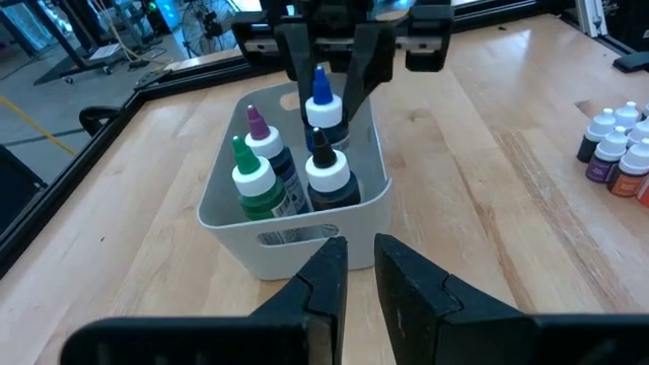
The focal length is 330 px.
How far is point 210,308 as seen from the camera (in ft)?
0.873

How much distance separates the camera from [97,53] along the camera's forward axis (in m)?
3.588

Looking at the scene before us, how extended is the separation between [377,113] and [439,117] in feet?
0.250

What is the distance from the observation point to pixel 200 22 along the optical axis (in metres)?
3.035

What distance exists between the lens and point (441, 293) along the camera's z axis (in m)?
0.066

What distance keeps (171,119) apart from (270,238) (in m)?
0.400

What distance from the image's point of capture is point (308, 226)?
0.213 metres

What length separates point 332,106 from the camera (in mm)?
237

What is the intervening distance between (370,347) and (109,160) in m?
0.462

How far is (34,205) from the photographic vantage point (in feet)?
1.344

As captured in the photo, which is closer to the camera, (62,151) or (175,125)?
(175,125)

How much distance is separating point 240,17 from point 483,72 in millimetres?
319

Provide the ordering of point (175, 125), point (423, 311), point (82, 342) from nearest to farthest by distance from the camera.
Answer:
point (82, 342)
point (423, 311)
point (175, 125)

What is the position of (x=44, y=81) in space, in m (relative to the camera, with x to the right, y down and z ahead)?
(-3.279, -1.209, 3.765)

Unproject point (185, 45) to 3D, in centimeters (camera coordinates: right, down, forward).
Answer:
(-134.7, -133.6, 309.3)

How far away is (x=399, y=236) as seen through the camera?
0.276 metres

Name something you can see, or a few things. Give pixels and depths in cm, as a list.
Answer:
- grey tray (266, 235): 22.7 cm

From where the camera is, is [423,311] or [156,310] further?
[156,310]
